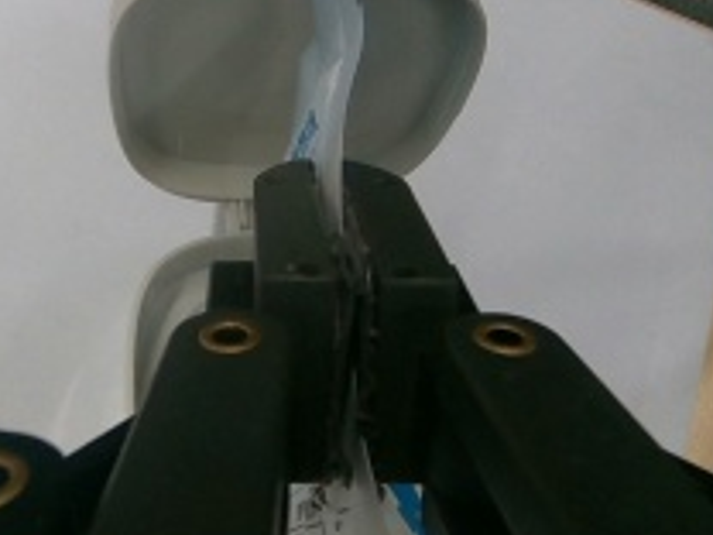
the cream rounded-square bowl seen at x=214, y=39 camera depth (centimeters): 14.1
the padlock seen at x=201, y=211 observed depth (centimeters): not in frame
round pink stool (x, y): not in this picture
